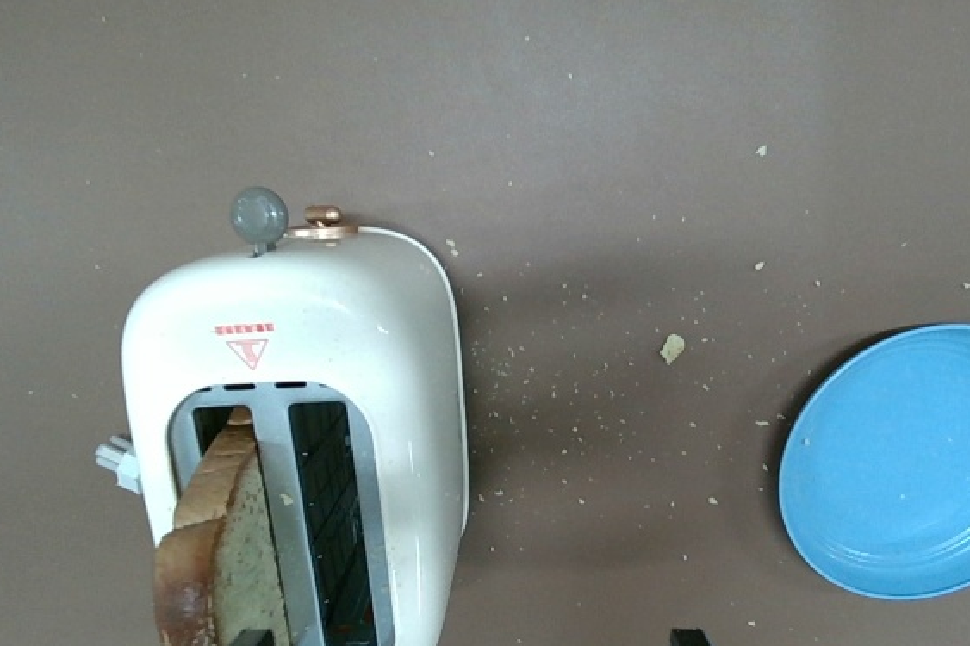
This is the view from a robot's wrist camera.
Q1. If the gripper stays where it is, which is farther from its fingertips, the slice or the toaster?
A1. The toaster.

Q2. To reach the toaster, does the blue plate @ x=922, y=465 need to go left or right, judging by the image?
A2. Left.

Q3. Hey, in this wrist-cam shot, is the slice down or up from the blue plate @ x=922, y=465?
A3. Down.

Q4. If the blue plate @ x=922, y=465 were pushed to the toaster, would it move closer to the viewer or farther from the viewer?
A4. Closer.

